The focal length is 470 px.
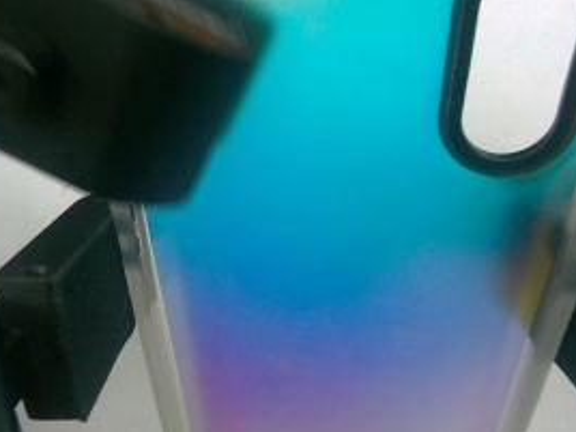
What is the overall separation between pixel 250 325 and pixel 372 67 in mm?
46

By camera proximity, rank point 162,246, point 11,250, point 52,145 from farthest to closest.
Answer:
point 11,250, point 162,246, point 52,145

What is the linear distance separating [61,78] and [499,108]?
0.26m

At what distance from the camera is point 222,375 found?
0.09 m

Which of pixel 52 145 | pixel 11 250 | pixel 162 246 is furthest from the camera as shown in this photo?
pixel 11 250

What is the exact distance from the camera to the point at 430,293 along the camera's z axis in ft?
0.26

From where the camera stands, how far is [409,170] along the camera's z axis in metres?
0.07

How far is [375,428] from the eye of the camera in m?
0.09

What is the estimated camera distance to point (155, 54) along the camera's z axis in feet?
0.15

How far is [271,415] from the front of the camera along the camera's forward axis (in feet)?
0.30

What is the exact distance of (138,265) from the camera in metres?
0.08

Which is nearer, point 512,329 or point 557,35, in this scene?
point 512,329

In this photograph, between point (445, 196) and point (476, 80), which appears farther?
point (476, 80)

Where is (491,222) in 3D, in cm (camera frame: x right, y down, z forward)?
(3.1, 0.1, 7.0)

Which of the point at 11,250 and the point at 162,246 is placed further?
the point at 11,250

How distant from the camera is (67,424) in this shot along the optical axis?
0.669 ft

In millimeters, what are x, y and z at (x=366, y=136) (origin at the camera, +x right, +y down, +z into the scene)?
(11, -11, 65)

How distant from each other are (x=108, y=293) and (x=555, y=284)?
0.07m

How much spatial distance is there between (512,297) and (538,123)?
0.680 ft

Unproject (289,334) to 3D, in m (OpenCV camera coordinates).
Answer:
(0.000, 0.021, 0.082)

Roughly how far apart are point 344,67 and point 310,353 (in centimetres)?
5.0

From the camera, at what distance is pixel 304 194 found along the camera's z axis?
2.73 inches

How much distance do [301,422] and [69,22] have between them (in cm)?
7.9
